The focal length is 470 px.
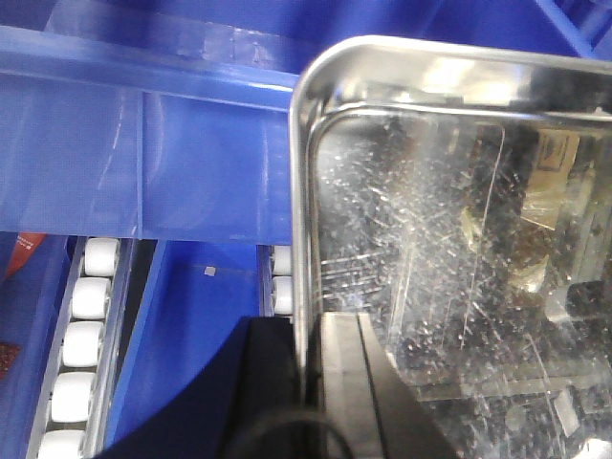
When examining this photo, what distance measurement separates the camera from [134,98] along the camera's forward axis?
0.833 ft

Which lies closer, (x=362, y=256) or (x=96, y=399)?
(x=362, y=256)

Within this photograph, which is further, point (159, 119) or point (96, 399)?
point (96, 399)

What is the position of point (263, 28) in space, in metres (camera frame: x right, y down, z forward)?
(-0.036, -0.228, 0.603)

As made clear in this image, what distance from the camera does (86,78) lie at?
0.228m

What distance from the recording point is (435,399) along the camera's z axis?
141 millimetres

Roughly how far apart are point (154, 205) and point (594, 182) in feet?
0.871

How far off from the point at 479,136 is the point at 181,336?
0.662 meters

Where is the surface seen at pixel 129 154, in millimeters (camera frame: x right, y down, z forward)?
(-101, -33, 295)

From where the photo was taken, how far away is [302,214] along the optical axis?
12.9 centimetres

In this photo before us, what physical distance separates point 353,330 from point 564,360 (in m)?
0.099

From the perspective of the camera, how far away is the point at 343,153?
0.156 m

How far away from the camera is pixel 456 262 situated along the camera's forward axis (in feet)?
0.507

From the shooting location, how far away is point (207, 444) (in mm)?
66

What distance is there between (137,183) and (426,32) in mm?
457

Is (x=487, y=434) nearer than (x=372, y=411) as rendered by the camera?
No

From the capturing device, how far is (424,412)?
3.02 inches

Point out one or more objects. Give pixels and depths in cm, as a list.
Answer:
- silver tray [449,239]: 15.6 cm
